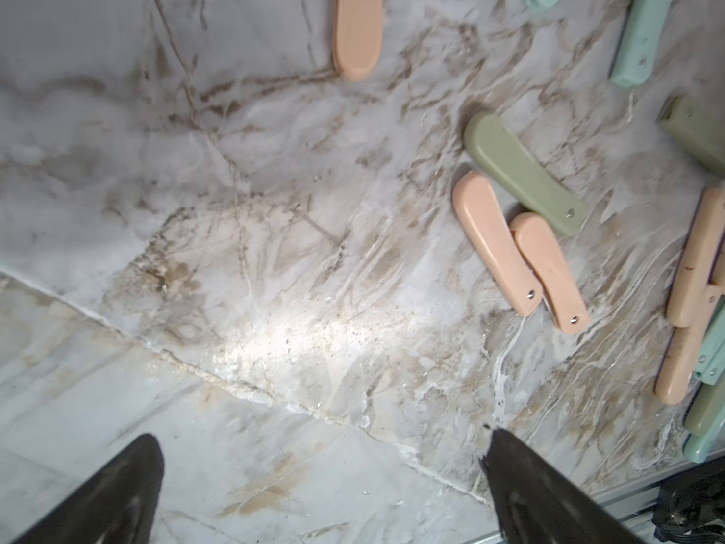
the green knife located at x=498, y=152 offset left or right of the gripper: 9.4 cm to the right
fingers to the green knife located at x=498, y=152 forward along the tool axis: 12.2 cm
Image-frame vertical shift to point the jaws at the green knife located at x=498, y=152: up
